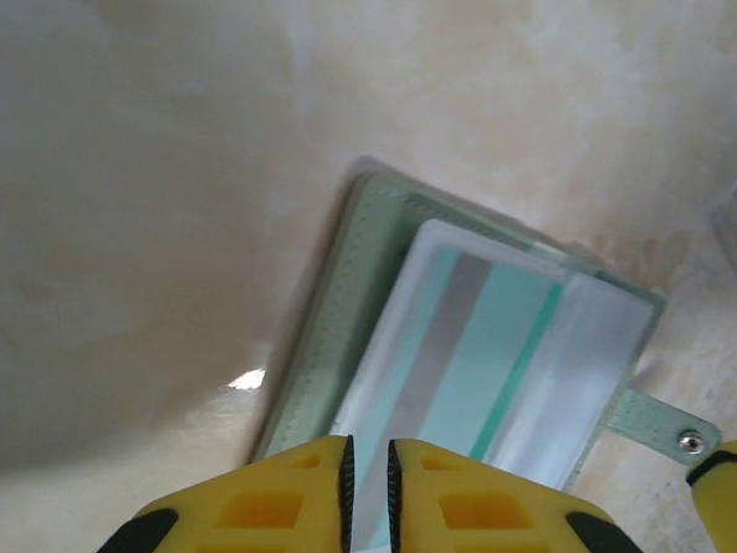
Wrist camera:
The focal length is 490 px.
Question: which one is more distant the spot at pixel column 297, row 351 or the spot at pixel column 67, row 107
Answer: spot at pixel column 297, row 351

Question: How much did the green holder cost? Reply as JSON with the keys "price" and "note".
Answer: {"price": null, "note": "can't tell from the photo"}

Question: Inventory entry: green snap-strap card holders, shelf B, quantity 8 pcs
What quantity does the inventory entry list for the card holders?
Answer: 8 pcs

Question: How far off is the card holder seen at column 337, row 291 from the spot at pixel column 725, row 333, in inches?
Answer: 10.4

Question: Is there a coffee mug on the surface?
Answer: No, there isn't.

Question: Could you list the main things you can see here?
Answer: Green card holder, striped card or insert, metal snap, yellow gripper fingers, beige mottled surface.

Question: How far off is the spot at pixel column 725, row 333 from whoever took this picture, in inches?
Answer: 10.6

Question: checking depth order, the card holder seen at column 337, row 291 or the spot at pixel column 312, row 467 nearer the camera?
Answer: spot at pixel column 312, row 467

